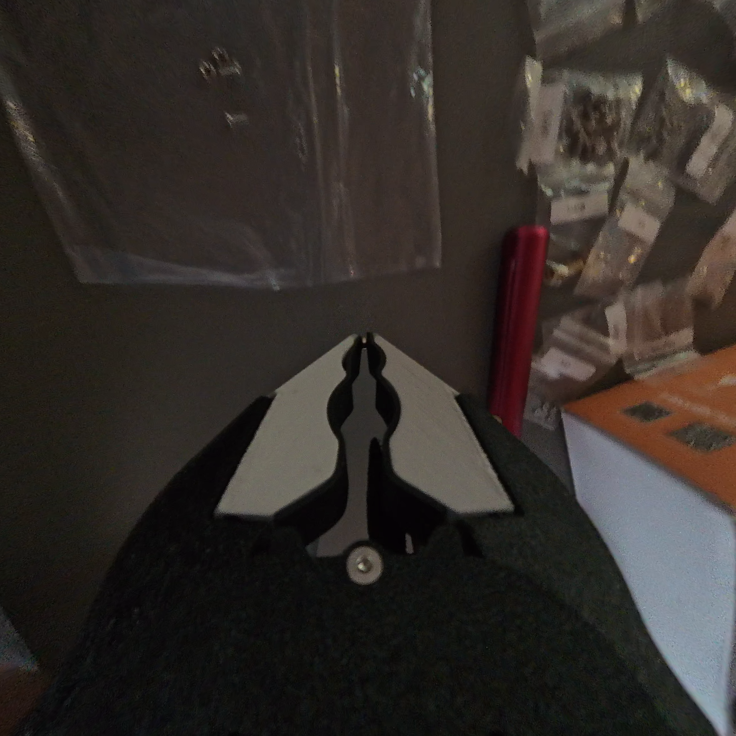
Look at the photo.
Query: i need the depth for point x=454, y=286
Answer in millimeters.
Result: 161 mm
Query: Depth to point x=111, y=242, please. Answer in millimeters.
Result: 142 mm
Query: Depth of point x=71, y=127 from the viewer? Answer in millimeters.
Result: 128 mm
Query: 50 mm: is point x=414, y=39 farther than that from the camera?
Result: yes
